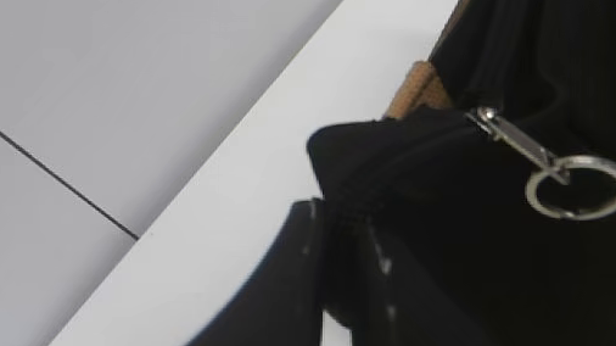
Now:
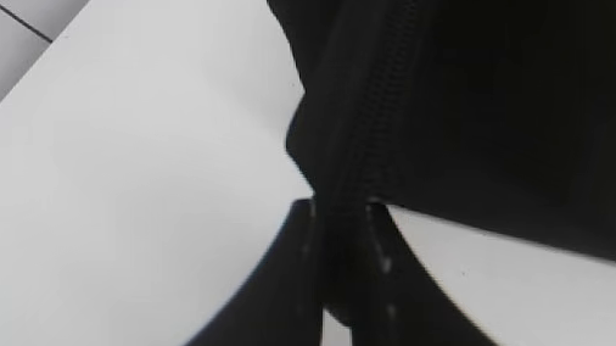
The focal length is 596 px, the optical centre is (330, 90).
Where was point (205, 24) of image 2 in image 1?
[253, 204]
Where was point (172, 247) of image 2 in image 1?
out of view
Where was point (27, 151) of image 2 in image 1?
[74, 337]
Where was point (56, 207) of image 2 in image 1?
out of view
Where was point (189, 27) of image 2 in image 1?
[238, 206]
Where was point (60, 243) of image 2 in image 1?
out of view
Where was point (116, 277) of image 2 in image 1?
out of view
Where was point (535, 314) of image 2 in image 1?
out of view
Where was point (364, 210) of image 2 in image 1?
on the gripper
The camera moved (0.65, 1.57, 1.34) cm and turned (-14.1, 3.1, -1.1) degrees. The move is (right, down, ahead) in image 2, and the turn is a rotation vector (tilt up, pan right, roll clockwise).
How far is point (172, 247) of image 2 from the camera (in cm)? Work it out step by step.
Match in image 1: out of view, so can't triangulate
Depth ≈ 29.0 cm
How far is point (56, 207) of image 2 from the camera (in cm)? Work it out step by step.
Match in image 1: out of view, so can't triangulate
Depth ≈ 32.1 cm
